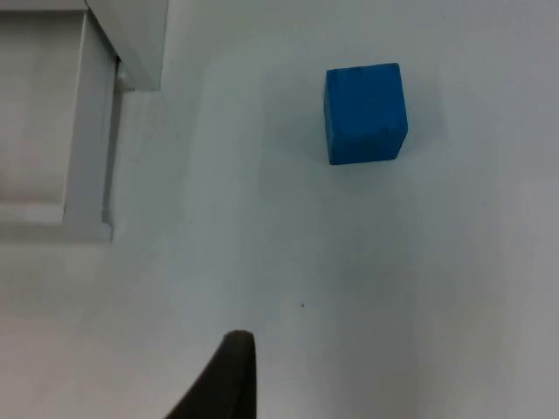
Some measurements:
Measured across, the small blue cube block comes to 5 centimeters.
